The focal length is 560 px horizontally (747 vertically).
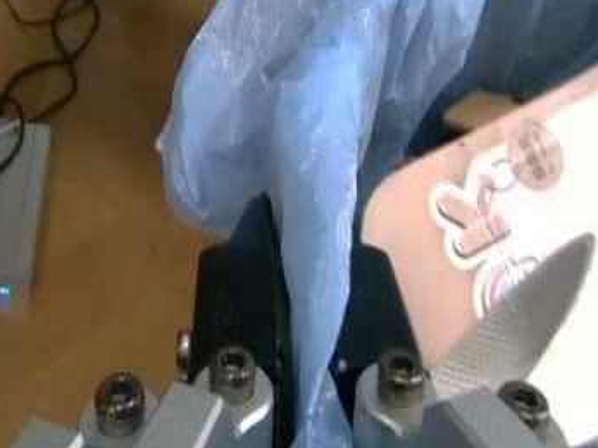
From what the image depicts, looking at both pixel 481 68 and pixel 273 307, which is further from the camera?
pixel 481 68

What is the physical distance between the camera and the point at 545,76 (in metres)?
0.174

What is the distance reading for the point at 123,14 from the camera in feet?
4.055

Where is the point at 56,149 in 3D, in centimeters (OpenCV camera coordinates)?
(-45.5, -10.6, 100.1)

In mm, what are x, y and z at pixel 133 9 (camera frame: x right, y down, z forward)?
(-383, -372, 1256)

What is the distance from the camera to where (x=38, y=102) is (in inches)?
40.78

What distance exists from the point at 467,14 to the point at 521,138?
1.01 inches

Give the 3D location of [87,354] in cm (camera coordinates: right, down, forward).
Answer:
(-33.5, 15.4, 84.9)

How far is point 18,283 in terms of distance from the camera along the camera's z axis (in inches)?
32.31

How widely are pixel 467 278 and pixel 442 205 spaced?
0.55 inches

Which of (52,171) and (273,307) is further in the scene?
(52,171)

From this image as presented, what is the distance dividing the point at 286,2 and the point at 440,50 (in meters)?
0.039

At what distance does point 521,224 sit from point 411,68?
0.038 metres

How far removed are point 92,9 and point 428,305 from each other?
49.01 inches

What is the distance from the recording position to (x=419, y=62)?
0.141m

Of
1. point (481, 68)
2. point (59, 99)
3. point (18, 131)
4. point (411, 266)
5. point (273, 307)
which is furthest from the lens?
point (59, 99)

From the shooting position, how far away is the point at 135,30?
1.226m

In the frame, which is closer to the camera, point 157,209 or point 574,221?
point 574,221

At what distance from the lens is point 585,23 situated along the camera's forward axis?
16.6 centimetres

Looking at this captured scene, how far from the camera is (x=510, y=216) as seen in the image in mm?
131

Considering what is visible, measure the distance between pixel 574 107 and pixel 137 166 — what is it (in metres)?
0.992

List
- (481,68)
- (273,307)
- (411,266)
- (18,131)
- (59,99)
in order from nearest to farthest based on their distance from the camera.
1. (273,307)
2. (411,266)
3. (481,68)
4. (18,131)
5. (59,99)

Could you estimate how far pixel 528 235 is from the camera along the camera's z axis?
0.130 meters
